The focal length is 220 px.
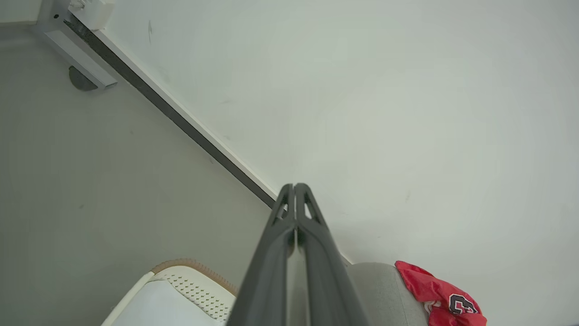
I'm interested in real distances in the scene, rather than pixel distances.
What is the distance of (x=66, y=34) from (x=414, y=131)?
0.99 m

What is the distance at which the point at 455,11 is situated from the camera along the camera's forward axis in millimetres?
470

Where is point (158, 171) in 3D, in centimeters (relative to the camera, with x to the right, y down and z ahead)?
(-35.8, -0.4, 59.1)

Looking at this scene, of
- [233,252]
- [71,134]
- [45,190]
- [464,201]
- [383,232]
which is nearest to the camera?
[45,190]

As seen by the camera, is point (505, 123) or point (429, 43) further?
point (505, 123)

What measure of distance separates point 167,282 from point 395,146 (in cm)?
67.0

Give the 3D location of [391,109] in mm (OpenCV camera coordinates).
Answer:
(281, -177, 607)

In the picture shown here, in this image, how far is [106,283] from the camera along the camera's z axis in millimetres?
395

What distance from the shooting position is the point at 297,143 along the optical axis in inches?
27.61

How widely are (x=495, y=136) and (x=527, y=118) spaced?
0.270 feet

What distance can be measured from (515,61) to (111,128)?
1022mm

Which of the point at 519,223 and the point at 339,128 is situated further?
the point at 519,223

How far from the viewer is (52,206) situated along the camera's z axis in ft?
1.28

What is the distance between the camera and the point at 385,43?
524mm

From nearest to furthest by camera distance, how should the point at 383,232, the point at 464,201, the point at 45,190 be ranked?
the point at 45,190
the point at 464,201
the point at 383,232

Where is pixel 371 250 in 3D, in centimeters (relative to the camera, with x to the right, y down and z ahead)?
(35.1, 33.3, 93.8)

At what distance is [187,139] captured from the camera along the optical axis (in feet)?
2.38

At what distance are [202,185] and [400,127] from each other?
0.62 meters

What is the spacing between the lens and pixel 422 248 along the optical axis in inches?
34.92

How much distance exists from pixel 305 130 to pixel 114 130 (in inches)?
20.23

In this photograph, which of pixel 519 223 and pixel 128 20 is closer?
pixel 128 20

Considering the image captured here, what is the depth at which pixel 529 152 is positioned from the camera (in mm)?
612

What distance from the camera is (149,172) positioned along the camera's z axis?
22.45 inches
